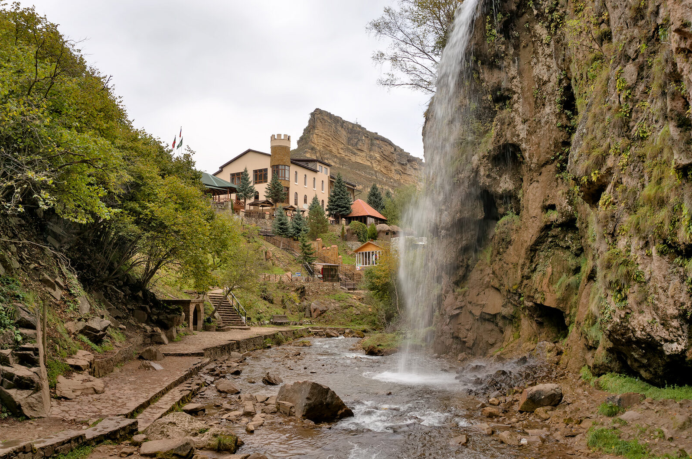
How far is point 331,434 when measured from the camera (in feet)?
29.1

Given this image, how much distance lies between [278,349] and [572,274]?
15009 mm

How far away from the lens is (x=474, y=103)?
56.5ft

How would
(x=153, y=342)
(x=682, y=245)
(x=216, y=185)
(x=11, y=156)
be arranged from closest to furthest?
(x=682, y=245) → (x=11, y=156) → (x=153, y=342) → (x=216, y=185)

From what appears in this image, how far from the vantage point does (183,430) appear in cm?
798

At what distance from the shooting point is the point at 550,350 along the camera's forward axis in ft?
39.4

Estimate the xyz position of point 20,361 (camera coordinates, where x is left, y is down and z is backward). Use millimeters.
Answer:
(6175, 2509, -8026)

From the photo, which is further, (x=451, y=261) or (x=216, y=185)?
(x=216, y=185)

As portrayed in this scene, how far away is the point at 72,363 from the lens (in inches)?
394

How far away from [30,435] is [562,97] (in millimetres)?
14728

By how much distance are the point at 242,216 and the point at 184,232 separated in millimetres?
36116

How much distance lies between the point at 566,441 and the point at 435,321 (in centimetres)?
1168

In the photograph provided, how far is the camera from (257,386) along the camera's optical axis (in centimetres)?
1332

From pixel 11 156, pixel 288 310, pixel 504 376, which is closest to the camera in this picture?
pixel 11 156

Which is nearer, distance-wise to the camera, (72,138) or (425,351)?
(72,138)

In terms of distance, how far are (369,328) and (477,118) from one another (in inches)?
715

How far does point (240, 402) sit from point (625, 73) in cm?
1182

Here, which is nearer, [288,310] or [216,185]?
[288,310]

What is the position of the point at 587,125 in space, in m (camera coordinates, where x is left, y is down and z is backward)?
(-5.82, -2.52, -10.19)

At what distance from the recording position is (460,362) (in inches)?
649

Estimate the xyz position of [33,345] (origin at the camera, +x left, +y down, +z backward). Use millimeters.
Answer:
(6174, 2291, -8367)

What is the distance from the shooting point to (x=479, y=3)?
16.1 meters

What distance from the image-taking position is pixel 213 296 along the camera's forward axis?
28464 millimetres
